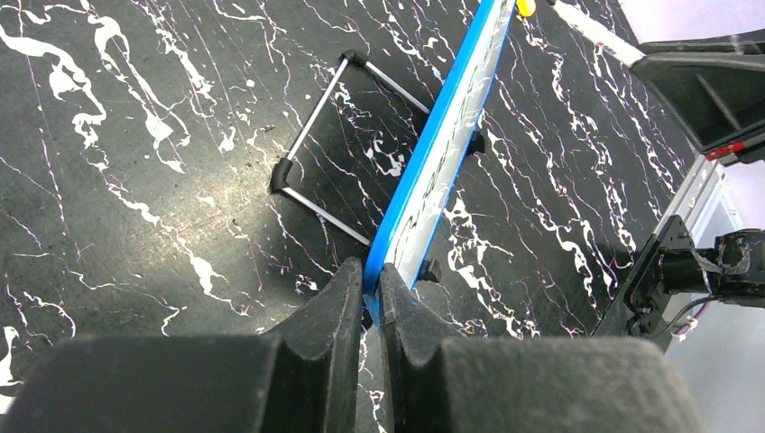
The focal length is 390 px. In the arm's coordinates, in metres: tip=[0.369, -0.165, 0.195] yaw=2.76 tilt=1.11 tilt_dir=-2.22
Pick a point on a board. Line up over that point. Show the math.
Board: at (450, 122)
Spot straight below the gripper: (262, 276)
Gap right in the image ≈ 0.033 m
Gap up in the image ≈ 0.062 m
Image right, in the arm's axes = (cos(yaw), sin(yaw)) = (cos(2.76), sin(2.76)) = (-0.928, 0.372)
Image up, in the arm's axes = (-sin(yaw), cos(yaw)) = (-0.372, -0.928)
Move = gap right * image right + gap up * image up = 0.033 * (-0.928, 0.372) + 0.062 * (-0.372, -0.928) = (-0.054, -0.045) m
New position = tip + move = (0.369, -0.165) + (-0.054, -0.045) = (0.315, -0.210) m
Distance to move = sqrt((-0.054)^2 + (-0.045)^2) = 0.070 m
Lined up before moving (within 0.02 m)? 0.070 >= 0.02, so no
